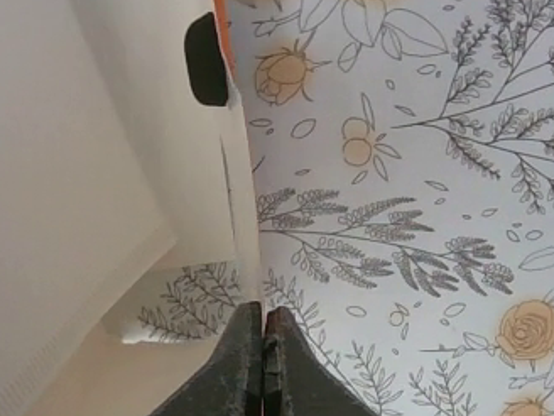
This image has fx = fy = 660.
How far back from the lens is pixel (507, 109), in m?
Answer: 0.245 metres.
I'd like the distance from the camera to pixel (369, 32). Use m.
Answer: 0.234 metres.
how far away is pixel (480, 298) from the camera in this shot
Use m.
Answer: 0.260 metres.
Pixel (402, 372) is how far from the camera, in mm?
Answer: 263 millimetres.
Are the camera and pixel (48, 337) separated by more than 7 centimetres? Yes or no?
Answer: Yes.
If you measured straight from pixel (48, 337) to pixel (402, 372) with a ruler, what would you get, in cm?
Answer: 15.0 centimetres.
